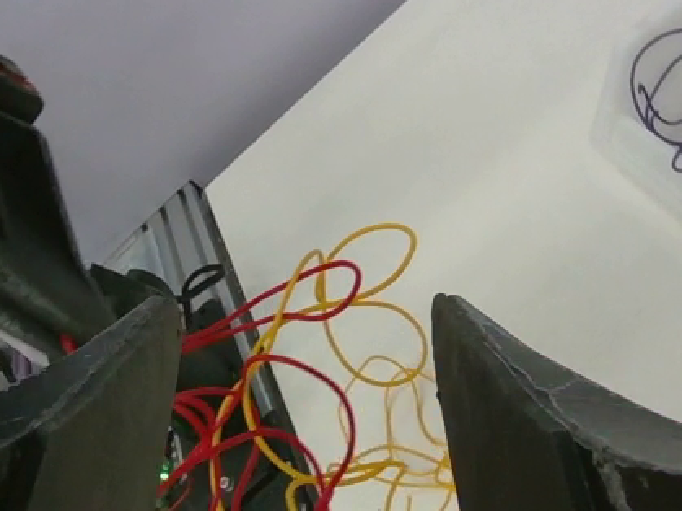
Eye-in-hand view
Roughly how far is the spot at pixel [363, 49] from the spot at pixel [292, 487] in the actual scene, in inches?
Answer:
Approximately 17.6 in.
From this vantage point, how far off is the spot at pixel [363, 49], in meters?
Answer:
Approximately 0.718 m.
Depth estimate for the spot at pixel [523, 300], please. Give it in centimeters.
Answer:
Approximately 43.9 cm.
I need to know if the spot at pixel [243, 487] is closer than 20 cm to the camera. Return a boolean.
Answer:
False
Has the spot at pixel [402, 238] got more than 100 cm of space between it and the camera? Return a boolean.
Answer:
False
